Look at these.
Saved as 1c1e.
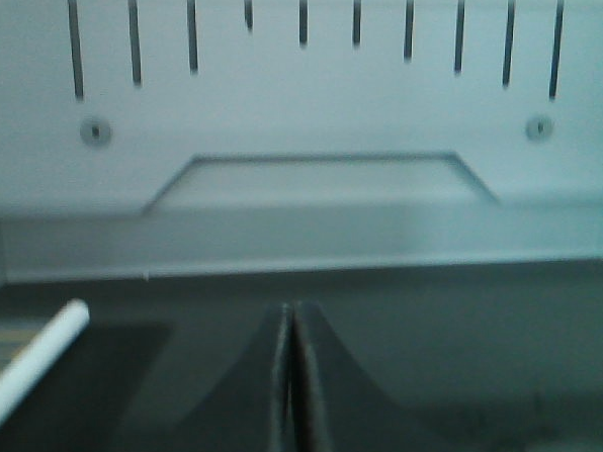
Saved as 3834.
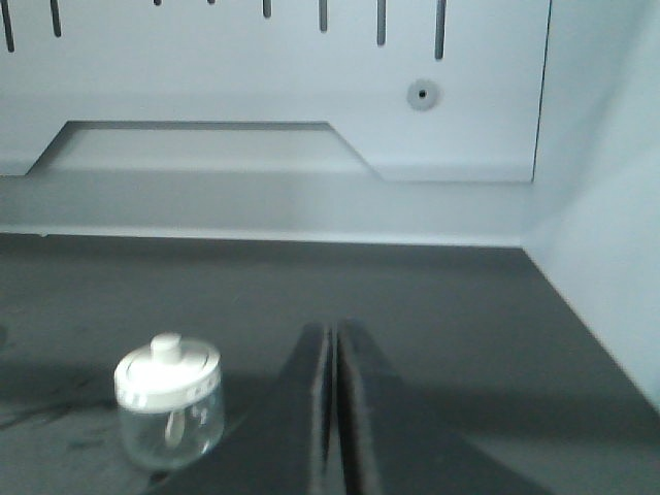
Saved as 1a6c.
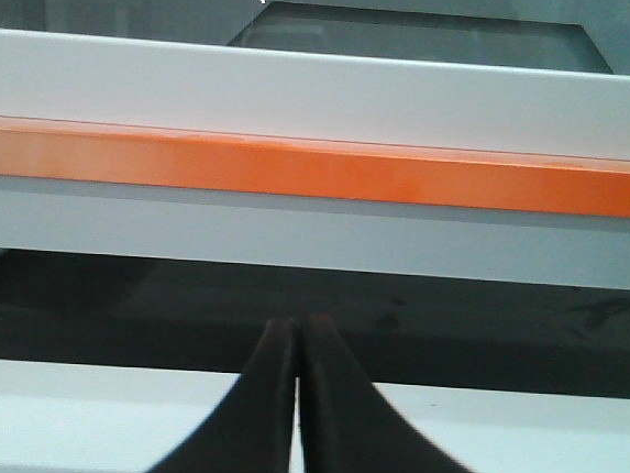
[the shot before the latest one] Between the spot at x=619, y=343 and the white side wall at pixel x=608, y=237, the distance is 0.13 m.
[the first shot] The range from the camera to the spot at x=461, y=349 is 0.70 m.
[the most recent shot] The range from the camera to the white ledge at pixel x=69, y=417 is 0.25 m.
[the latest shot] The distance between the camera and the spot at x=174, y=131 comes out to 0.24 m.
